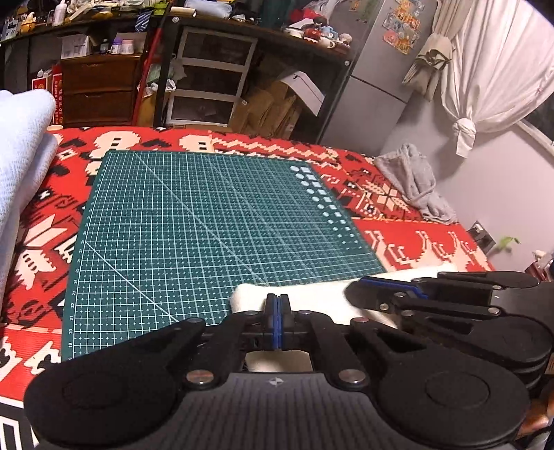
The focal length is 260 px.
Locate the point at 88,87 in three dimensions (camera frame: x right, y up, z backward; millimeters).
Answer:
(-1008, 826, -910)

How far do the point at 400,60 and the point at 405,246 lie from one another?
1.448m

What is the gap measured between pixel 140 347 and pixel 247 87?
67.00 inches

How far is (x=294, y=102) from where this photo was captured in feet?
4.289

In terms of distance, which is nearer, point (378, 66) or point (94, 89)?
point (94, 89)

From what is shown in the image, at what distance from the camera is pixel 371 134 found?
1510 millimetres

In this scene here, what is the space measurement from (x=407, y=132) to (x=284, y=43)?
38.60 inches

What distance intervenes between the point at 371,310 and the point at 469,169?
145.4 cm

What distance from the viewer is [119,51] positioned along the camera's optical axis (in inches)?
34.19

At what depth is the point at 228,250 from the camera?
0.717 feet

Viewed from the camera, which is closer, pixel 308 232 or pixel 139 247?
pixel 139 247

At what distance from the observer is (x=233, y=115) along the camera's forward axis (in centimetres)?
148.8

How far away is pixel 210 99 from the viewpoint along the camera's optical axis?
1.409 meters

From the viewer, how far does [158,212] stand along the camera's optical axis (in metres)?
0.223

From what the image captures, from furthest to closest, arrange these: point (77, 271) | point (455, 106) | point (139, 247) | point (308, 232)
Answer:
1. point (455, 106)
2. point (308, 232)
3. point (139, 247)
4. point (77, 271)

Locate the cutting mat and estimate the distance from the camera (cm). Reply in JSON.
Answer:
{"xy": [207, 221], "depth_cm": 23.5}

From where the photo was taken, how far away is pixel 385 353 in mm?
67

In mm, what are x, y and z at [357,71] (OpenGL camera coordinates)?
(444, 945, -1154)
